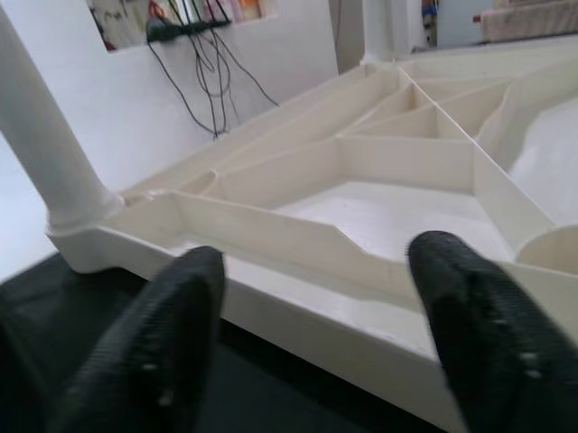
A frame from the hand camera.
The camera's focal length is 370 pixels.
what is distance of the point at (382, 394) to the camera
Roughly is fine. It's 144mm away.
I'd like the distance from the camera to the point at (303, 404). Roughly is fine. 157mm, roughly.
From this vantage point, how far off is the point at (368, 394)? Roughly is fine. 151mm or so.
